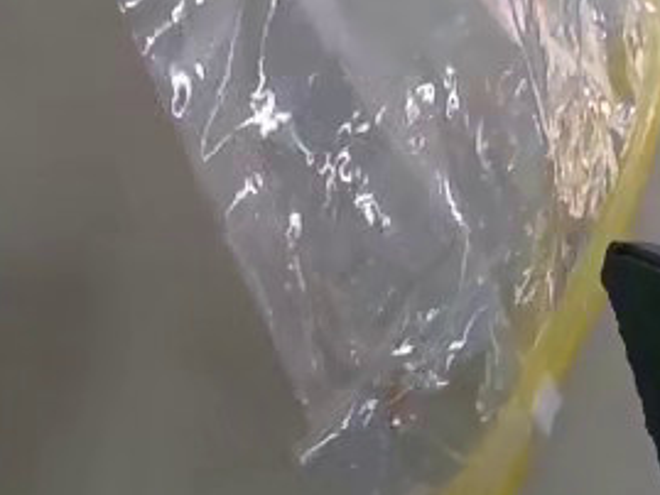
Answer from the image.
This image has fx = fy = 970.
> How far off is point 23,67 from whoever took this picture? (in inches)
around 4.2in
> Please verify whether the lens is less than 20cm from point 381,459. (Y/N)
Y
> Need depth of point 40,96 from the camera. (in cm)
around 10.7cm
